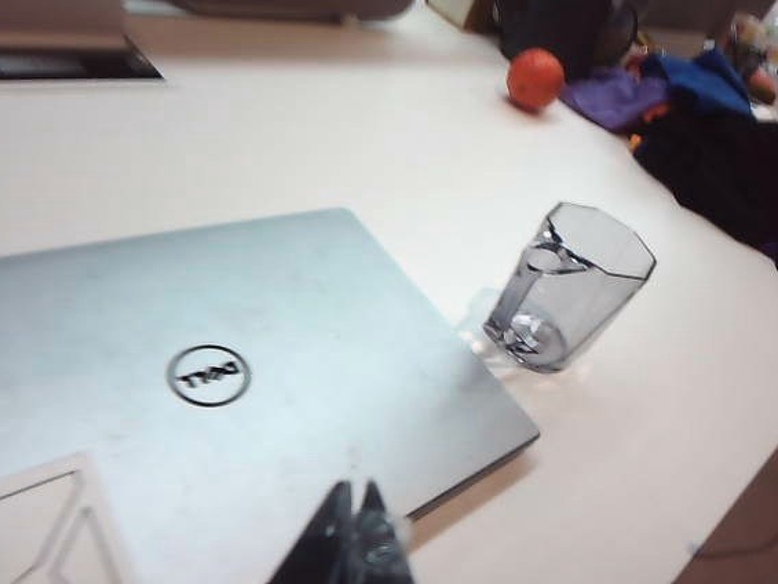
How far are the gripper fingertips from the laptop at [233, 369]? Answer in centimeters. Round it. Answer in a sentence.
The laptop at [233, 369] sits 26 centimetres from the gripper's fingertips.

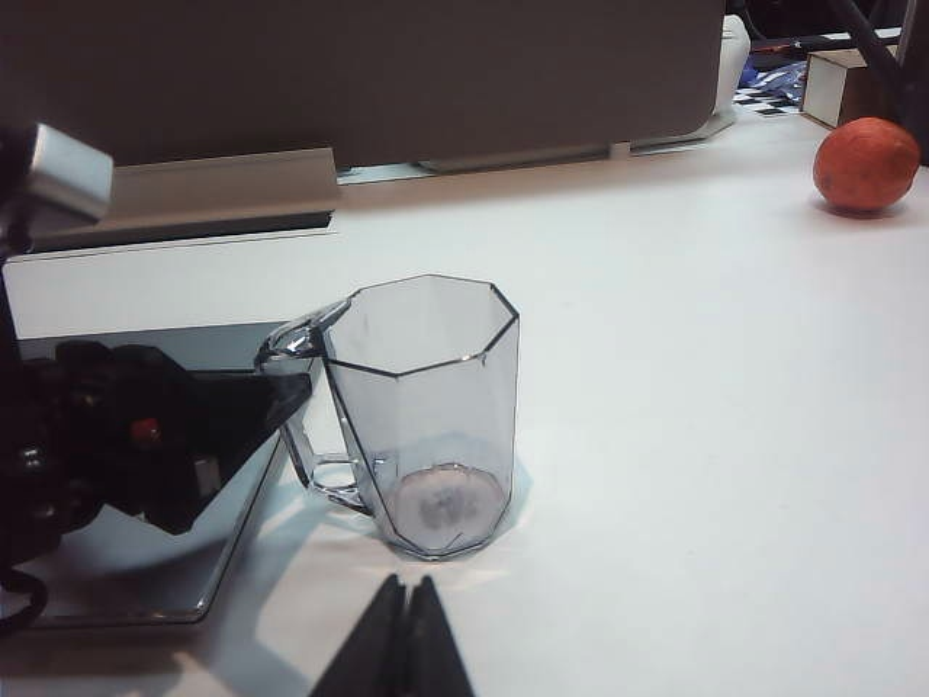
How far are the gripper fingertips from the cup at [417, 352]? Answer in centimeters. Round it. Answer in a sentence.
The cup at [417, 352] sits 21 centimetres from the gripper's fingertips.

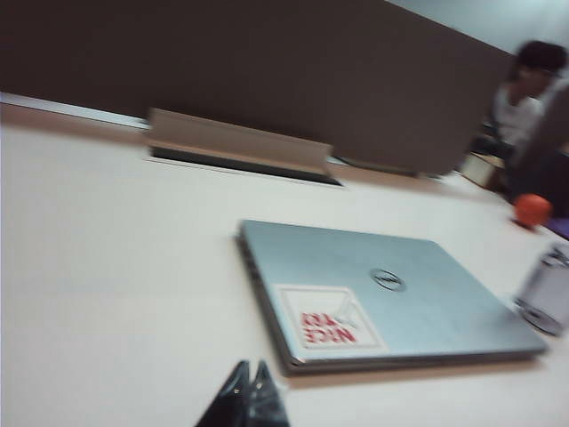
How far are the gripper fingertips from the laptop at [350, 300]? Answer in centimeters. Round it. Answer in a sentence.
The laptop at [350, 300] sits 34 centimetres from the gripper's fingertips.

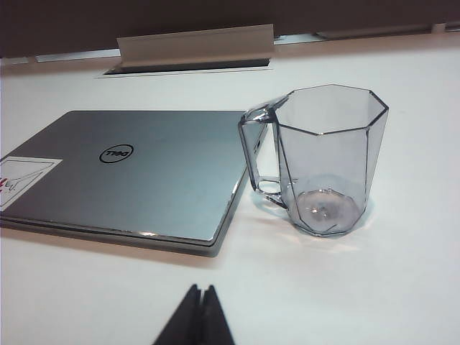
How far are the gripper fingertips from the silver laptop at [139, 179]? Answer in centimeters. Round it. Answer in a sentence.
The silver laptop at [139, 179] sits 26 centimetres from the gripper's fingertips.

